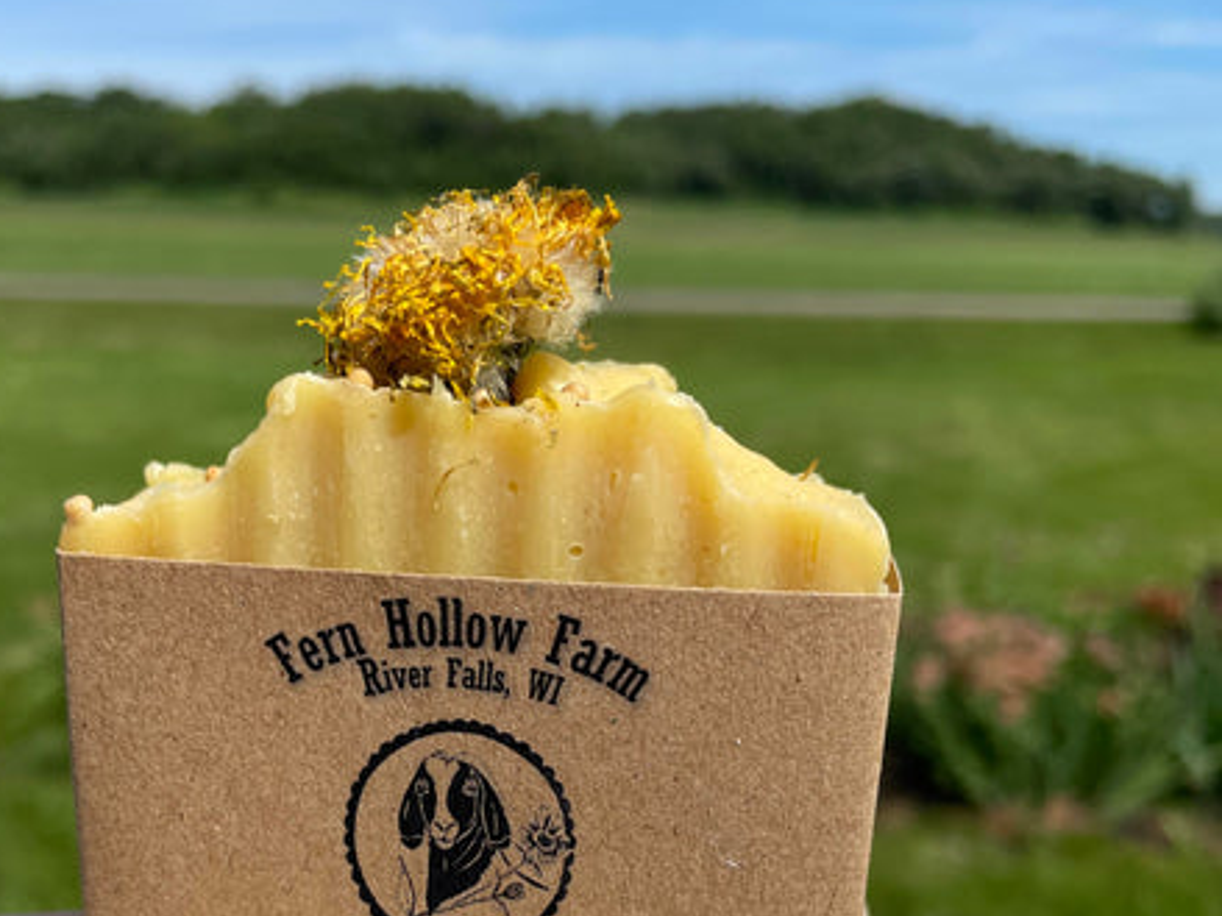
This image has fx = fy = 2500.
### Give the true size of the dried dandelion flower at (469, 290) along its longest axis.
3.0 centimetres.

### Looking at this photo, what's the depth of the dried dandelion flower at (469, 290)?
23.5 centimetres.

